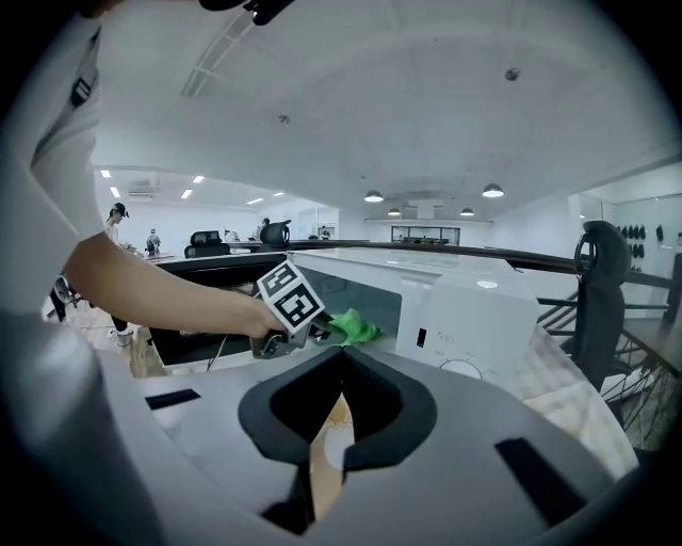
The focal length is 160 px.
farther from camera: the surface at (x=347, y=335) or the surface at (x=422, y=305)?
Answer: The surface at (x=347, y=335)
Tell me how far into the scene the surface at (x=282, y=231) sits, measured from the camera. In mm, please.
Answer: About 972 mm
Calculate the distance from the surface at (x=282, y=292) to the surface at (x=422, y=305). In mm, please.
Answer: About 177 mm
In this image, is the surface at (x=282, y=292) over 400 mm away from the camera? True or false?
Answer: False
Farther one, the surface at (x=405, y=306) or the surface at (x=225, y=247)?
Answer: The surface at (x=225, y=247)
From where this photo was taken, how far away is the surface at (x=398, y=275) (mm)?
Answer: About 188 mm
In three-dimensional space, how far apart are the surface at (x=347, y=335) and the surface at (x=225, y=247) (mm)?
Answer: About 1955 mm
